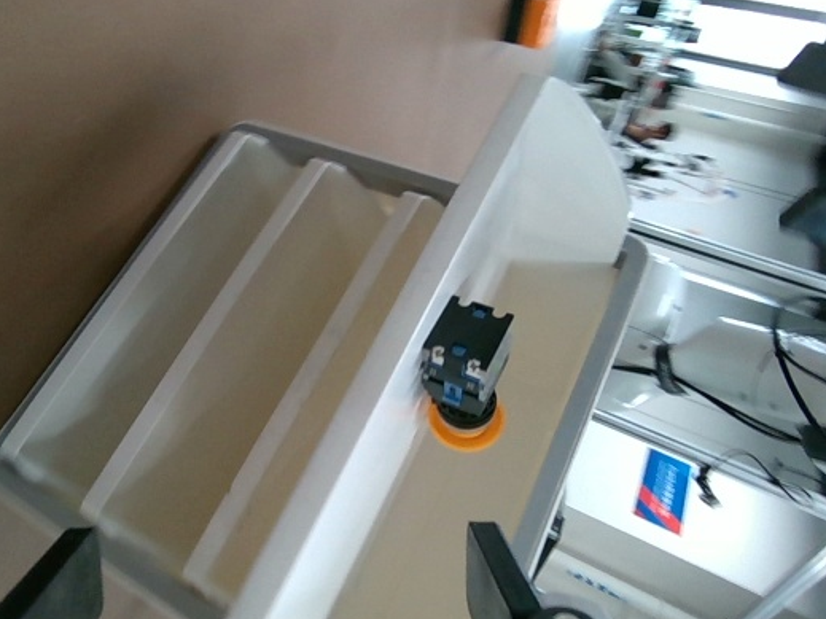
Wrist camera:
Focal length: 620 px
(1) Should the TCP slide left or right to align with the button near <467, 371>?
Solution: Right.
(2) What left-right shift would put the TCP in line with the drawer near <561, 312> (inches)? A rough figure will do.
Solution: 6 in right.
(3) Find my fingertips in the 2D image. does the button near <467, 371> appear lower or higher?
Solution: Higher.
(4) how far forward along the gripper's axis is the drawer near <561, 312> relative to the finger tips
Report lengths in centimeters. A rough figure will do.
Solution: 20 cm.
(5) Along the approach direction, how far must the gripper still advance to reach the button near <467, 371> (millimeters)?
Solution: 105 mm.
